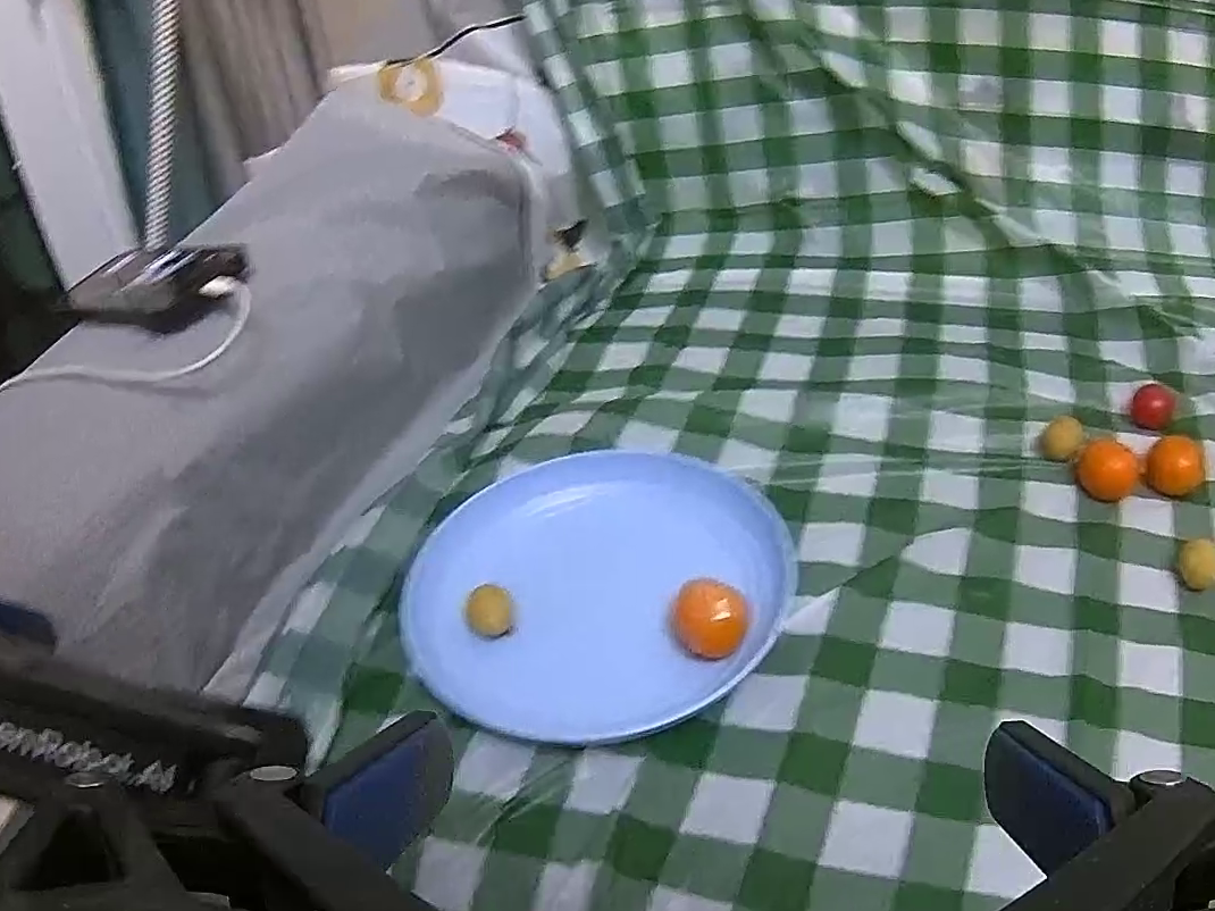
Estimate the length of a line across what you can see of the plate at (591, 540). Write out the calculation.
Actual size ≈ 19.9 cm
Opposite edges: (408, 660), (788, 534)
Size in pixels = √((788 − 408)² + (660 − 534)²) = 400 px
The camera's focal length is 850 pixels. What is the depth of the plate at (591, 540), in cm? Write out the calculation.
Depth = focal length × actual size / size in pixels = 850 × 19.9 / 400 = 42.3 cm
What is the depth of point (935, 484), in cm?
48.7
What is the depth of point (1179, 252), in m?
0.61
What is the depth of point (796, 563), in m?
0.42
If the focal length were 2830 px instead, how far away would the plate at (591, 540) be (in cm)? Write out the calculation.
Depth = focal length × actual size / size in pixels = 2830 × 19.9 / 400 = 140.8 cm
